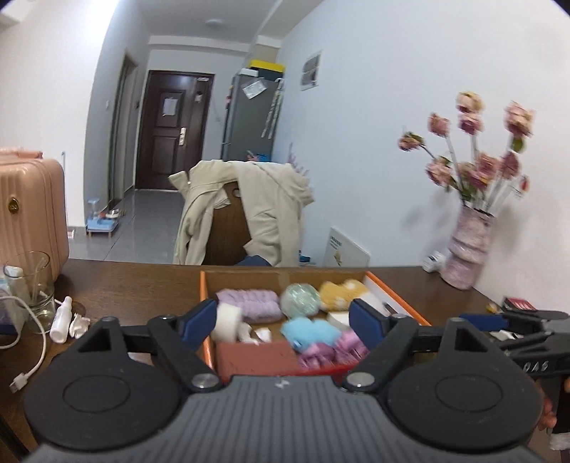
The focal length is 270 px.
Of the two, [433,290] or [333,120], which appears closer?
[433,290]

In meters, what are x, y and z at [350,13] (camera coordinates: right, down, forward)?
(0.472, -1.600, 1.347)

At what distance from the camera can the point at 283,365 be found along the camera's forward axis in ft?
0.98

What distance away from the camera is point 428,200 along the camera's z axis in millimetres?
921

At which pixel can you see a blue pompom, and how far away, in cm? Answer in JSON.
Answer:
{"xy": [310, 329], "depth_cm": 37.6}

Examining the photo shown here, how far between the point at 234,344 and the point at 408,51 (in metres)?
1.36

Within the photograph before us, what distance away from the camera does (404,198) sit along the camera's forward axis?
105.7 cm

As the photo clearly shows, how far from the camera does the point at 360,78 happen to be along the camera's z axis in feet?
4.36

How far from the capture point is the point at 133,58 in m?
2.60

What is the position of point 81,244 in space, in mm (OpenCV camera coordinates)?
(-1908, 60, 1974)

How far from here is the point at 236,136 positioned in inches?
109.88

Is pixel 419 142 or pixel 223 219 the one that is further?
pixel 223 219

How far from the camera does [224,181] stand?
104.4cm

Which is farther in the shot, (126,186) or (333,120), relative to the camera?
(126,186)

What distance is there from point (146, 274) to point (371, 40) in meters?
1.62

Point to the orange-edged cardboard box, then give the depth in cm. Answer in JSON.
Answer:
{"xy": [249, 276], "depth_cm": 45.4}

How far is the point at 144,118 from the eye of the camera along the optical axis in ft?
12.21

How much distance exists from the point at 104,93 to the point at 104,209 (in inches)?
55.53

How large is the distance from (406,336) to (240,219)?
1.04m

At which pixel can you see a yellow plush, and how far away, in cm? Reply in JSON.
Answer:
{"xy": [338, 290], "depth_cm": 47.3}

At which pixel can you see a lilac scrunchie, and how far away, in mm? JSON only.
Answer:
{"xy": [249, 303], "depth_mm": 416}
